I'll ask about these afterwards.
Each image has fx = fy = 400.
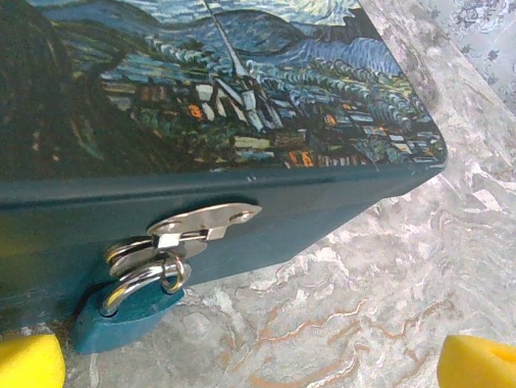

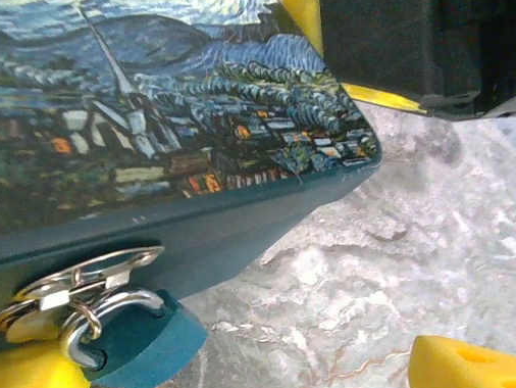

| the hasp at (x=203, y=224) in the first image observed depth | 0.08m |
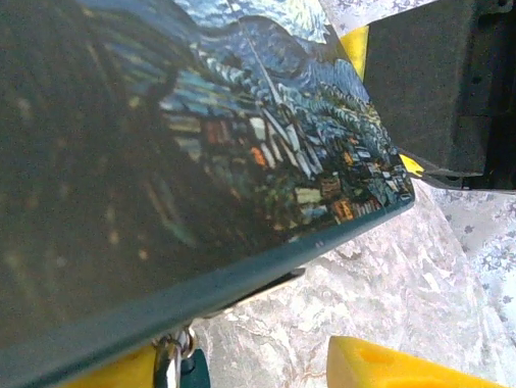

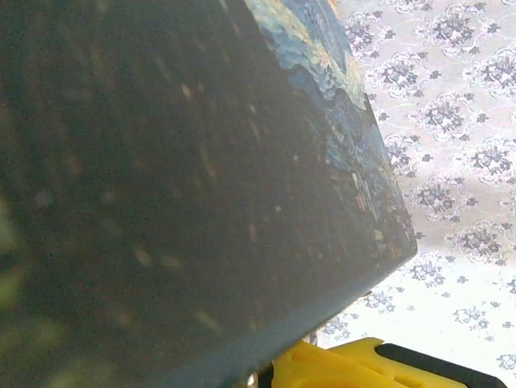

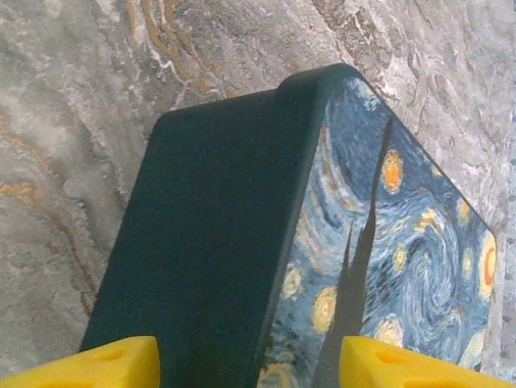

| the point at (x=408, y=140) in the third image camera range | 0.14m |
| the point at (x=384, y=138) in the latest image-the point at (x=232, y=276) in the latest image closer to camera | The point at (x=232, y=276) in the latest image |
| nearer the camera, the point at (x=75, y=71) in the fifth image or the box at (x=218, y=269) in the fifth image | The box at (x=218, y=269) in the fifth image |
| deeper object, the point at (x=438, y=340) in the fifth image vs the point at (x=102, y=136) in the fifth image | The point at (x=438, y=340) in the fifth image |
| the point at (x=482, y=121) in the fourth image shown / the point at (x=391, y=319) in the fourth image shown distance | 0.31m |
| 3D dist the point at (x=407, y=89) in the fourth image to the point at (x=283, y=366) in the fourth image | 0.57m |
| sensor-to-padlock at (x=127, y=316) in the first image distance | 0.09m |
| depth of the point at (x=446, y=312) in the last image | 0.16m |
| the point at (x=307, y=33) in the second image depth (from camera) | 0.12m |
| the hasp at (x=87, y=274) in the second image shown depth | 0.06m |
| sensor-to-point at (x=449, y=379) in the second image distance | 0.08m |
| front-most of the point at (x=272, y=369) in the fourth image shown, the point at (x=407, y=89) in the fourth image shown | The point at (x=272, y=369) in the fourth image shown |
